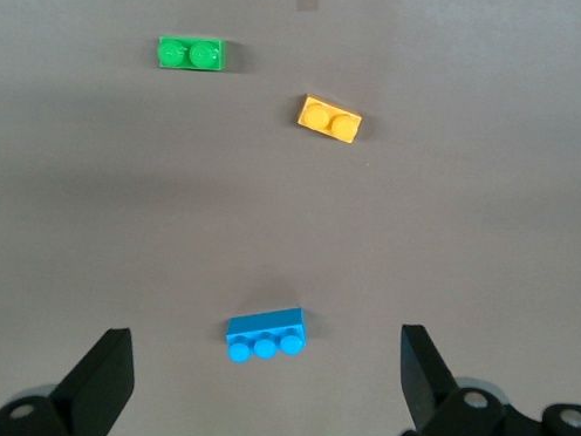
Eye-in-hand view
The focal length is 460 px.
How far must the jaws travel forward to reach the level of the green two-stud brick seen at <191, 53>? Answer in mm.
303
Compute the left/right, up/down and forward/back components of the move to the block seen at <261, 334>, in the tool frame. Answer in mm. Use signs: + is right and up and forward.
[-34, -179, 371]
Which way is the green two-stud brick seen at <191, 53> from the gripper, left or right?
left
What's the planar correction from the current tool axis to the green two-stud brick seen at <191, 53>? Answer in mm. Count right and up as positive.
[-96, 146]
